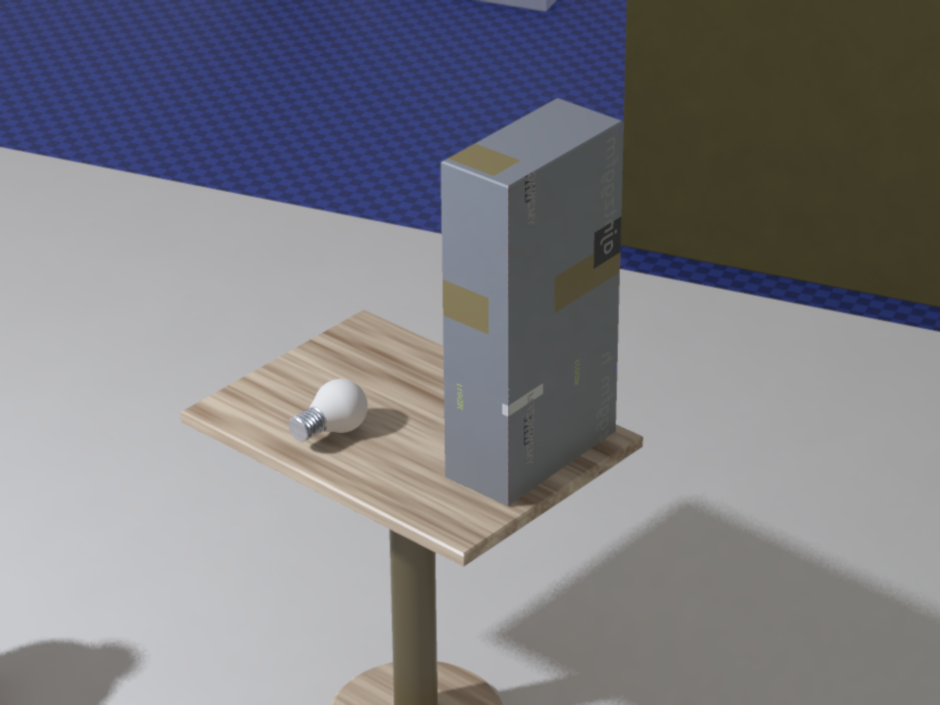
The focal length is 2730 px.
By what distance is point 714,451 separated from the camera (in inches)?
67.58

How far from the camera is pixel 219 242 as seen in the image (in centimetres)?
195.3

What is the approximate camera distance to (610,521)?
5.420ft

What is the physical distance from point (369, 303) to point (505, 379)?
1.970 feet

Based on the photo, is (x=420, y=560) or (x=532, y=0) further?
(x=532, y=0)

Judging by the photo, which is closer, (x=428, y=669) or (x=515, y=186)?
(x=515, y=186)

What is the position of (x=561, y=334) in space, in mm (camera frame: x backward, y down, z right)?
(-1308, -9, 44)

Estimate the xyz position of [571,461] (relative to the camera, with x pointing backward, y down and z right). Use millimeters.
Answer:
(-1354, 54, 50)

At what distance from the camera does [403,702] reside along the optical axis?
57.82 inches

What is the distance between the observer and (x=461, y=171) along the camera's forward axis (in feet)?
4.09

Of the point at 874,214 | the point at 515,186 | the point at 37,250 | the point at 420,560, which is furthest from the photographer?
the point at 874,214

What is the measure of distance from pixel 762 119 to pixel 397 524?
196.4 centimetres

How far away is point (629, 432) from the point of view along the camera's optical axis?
1379mm

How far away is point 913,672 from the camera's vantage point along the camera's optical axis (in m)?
1.52

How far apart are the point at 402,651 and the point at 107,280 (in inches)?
21.55

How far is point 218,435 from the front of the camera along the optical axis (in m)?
1.39

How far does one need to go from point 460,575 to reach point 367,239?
415mm
